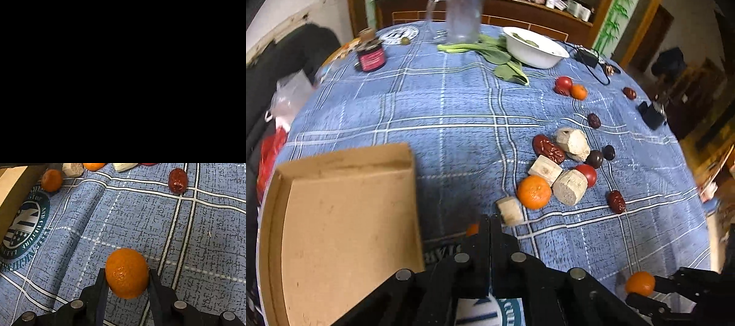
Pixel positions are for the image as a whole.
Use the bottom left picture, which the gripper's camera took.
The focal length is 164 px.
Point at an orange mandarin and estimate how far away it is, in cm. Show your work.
Position in the image: (127, 277)
Edges: (105, 274), (148, 273)
Size in the image = √((148 − 105)² + (274 − 273)²) = 43 px
Real size ≈ 2.8 cm
Distance = focal length × real size ÷ size in the image = 164 × 2.8 ÷ 43 = 10.7 cm
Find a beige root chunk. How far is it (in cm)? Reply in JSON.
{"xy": [73, 167], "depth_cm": 21.6}
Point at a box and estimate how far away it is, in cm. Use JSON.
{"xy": [3, 204], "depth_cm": 19.1}
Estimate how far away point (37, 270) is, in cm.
15.8
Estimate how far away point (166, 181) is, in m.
0.181
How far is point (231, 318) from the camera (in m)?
0.059
